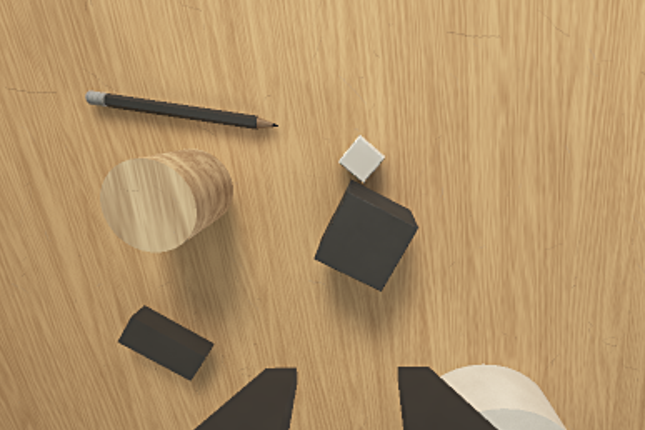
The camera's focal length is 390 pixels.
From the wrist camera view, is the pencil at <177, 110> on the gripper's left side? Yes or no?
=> yes
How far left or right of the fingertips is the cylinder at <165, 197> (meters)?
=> Should be 0.100 m to the left.
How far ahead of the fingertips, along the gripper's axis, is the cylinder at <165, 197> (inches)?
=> Looks like 4.7 in.
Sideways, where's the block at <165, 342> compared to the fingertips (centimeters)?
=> Maybe 13.8 cm to the left.
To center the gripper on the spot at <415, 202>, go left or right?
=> My answer: right.
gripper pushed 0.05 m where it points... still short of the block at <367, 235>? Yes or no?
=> yes
